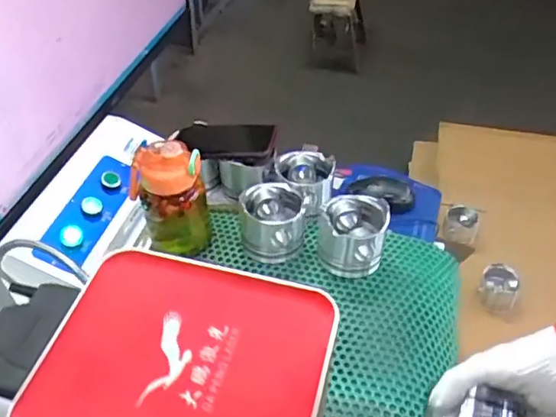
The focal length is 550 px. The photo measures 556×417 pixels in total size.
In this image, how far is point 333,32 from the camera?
2682 mm

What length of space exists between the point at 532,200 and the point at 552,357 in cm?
138.8

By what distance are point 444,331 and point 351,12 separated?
2153 millimetres

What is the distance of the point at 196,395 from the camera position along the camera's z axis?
0.224m

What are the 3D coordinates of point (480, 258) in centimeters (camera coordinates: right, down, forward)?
(59.6, 14.7, 161.8)

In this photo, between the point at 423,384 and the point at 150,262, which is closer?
the point at 150,262

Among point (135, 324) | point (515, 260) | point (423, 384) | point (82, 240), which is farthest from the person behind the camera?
point (515, 260)

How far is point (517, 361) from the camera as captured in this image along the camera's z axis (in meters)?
0.500

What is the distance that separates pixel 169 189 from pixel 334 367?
307mm

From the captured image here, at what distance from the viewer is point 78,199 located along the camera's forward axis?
0.818 metres

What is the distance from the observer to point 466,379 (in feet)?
1.654

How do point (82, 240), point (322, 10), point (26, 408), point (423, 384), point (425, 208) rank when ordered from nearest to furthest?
point (26, 408)
point (423, 384)
point (82, 240)
point (425, 208)
point (322, 10)

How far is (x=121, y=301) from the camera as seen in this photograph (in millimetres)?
257

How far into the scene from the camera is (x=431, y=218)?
0.885m

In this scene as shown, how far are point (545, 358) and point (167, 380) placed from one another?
39.3cm

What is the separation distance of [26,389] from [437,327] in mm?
616

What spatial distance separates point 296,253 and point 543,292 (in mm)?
1067

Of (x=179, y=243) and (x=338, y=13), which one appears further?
(x=338, y=13)

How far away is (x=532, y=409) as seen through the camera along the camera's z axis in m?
0.527

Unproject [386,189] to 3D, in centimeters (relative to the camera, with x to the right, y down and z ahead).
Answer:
(17.8, -3.2, 90.2)

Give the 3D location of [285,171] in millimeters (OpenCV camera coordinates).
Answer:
(12, -61, 901)

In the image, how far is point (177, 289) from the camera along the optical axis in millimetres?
259

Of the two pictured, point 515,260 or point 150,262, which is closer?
point 150,262
